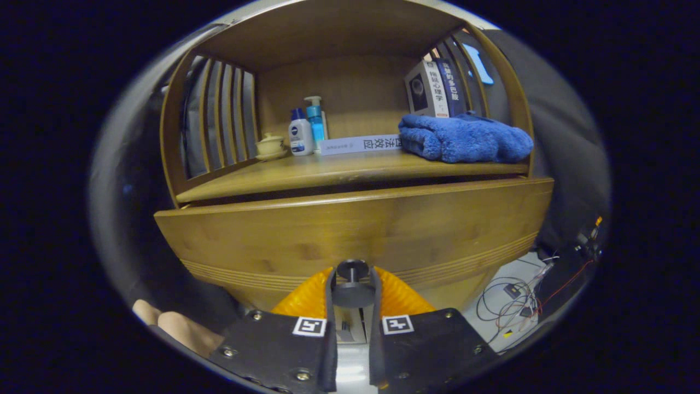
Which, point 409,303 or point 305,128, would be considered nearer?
point 409,303

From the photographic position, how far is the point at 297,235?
0.478 ft

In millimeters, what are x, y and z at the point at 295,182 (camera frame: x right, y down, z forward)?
(-62, -26, 177)

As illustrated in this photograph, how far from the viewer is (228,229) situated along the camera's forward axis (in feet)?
0.471

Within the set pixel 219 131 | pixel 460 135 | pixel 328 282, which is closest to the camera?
pixel 328 282

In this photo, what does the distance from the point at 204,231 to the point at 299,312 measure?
158mm

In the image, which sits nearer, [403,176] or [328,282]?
[328,282]

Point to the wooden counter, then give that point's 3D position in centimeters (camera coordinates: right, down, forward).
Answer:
(339, 169), at (-1.6, -4.1, 18.1)

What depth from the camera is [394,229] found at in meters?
0.147

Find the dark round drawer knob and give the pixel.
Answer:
(352, 269)

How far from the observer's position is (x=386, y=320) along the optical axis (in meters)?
0.064

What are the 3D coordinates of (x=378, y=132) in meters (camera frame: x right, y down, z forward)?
(0.069, -0.239, 0.477)

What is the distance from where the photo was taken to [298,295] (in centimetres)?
9.2

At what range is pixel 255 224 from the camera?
0.141 meters

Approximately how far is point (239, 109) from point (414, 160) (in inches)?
17.67

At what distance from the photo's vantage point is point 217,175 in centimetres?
28.2

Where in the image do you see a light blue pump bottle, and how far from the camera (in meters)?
(315, 117), 0.391 meters

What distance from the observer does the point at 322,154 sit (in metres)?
0.346

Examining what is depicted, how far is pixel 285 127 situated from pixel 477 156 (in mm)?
503

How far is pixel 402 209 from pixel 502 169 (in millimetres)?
158
